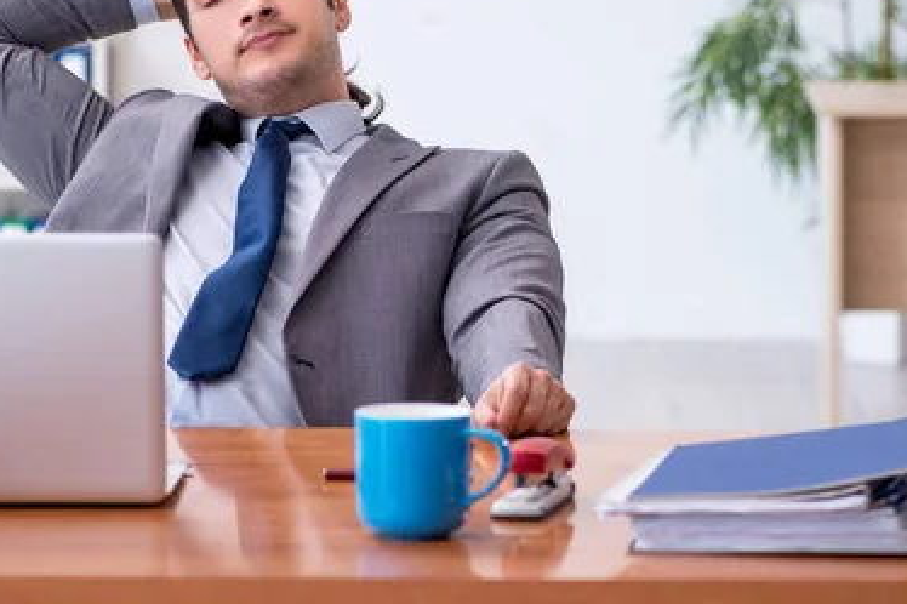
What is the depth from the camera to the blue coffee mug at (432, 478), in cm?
302.9
